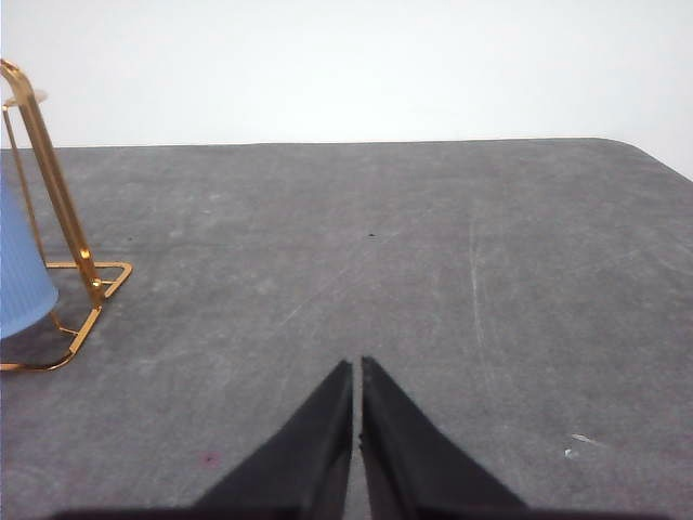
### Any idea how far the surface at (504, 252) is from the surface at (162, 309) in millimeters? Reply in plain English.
Measured in 3D, the distance from the surface at (504, 252) to the surface at (162, 309) is 281 millimeters.

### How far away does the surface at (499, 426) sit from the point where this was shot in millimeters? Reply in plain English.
The picture puts the surface at (499, 426) at a depth of 264 millimeters.

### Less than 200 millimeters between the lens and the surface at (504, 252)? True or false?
false

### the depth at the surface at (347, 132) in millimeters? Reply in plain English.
The distance from the camera to the surface at (347, 132) is 694 millimeters.

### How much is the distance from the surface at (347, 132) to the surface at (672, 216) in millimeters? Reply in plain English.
In the real scene, the surface at (347, 132) and the surface at (672, 216) are separated by 410 millimeters, point to point.

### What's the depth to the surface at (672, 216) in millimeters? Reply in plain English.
The surface at (672, 216) lies at roughly 485 millimeters from the camera.

